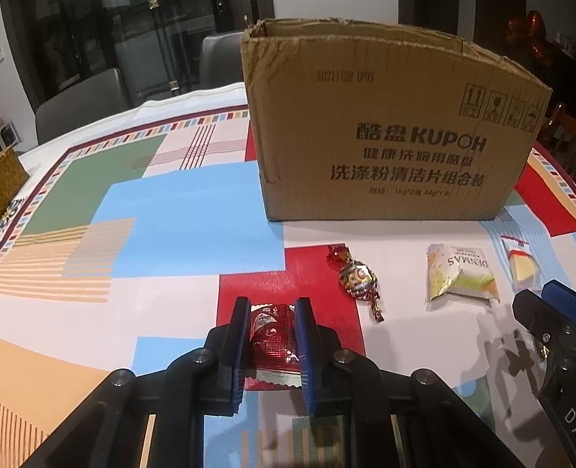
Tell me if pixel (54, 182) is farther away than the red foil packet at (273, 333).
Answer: yes
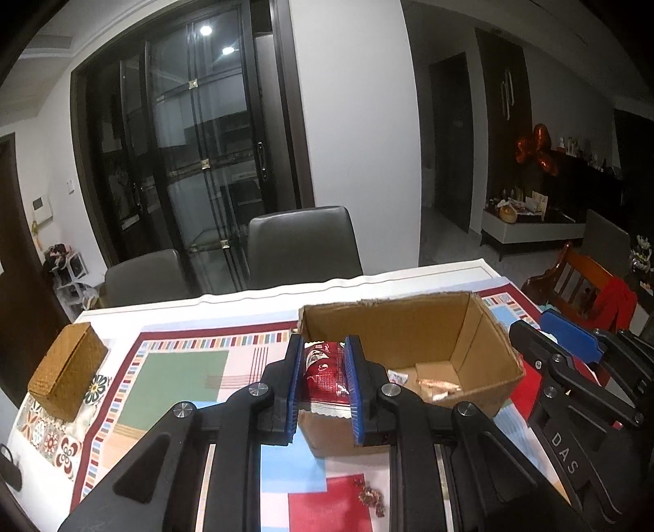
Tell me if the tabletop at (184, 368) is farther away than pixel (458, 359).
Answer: yes
